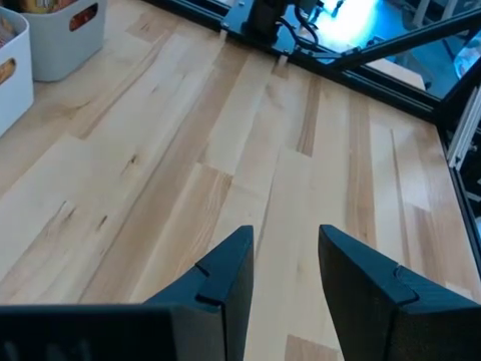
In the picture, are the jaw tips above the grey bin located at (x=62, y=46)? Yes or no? no
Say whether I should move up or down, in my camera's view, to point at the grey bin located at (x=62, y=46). up
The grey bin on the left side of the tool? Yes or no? yes
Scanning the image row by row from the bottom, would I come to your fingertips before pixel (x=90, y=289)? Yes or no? no
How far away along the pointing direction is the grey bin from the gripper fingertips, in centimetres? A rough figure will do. 27
